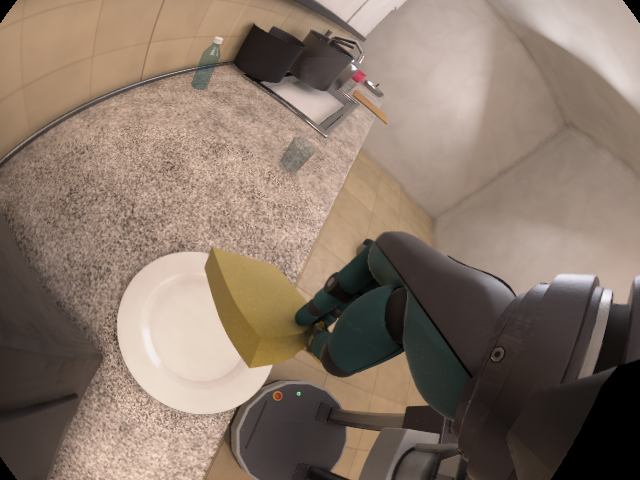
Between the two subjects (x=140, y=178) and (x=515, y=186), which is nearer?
(x=140, y=178)

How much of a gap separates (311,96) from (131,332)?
4.426ft

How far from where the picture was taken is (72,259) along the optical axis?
217 mm

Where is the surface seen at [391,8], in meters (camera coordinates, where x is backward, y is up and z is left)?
(-1.493, 2.431, -0.751)

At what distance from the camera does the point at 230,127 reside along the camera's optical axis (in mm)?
565

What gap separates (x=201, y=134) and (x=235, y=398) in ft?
1.88

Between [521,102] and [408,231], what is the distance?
102.07 inches

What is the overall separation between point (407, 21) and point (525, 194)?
2675 millimetres

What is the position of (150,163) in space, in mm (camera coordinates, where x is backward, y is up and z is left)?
(-376, 159, 352)

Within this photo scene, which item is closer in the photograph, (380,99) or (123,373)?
(123,373)

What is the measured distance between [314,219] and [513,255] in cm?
253.3

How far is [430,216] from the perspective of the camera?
12.193 ft

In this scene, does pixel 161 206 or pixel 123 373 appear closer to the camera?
pixel 123 373

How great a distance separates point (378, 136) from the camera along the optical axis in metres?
3.12

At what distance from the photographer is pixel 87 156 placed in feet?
0.92

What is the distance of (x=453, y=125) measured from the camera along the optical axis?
102.78 inches

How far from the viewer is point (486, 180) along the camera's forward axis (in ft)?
9.57

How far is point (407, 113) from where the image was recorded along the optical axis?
274.8 centimetres

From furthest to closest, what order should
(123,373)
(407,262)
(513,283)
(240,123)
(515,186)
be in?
(515,186) → (513,283) → (240,123) → (123,373) → (407,262)

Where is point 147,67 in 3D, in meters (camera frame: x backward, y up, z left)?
(-0.403, 0.494, 0.494)

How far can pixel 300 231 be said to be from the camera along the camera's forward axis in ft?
1.77

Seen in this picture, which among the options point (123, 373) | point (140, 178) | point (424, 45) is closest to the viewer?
point (123, 373)

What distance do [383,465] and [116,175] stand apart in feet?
2.85
